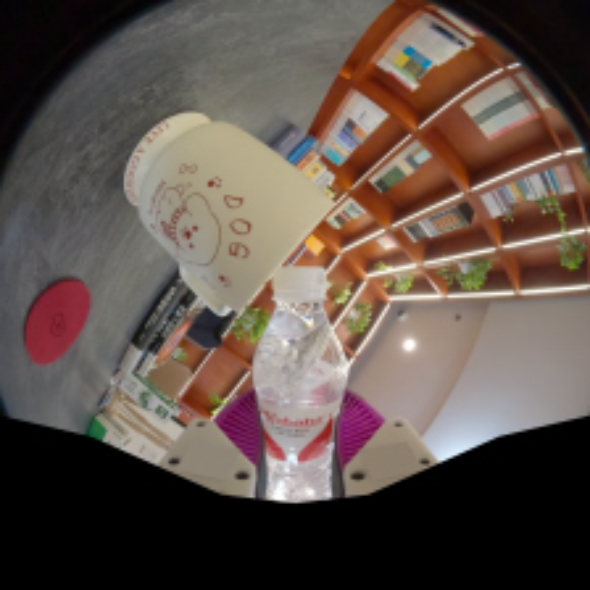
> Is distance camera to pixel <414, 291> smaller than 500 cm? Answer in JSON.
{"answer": true}
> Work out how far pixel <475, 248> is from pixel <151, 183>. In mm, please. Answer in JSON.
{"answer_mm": 1797}
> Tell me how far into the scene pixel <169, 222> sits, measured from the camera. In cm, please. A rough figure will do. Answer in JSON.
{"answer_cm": 9}
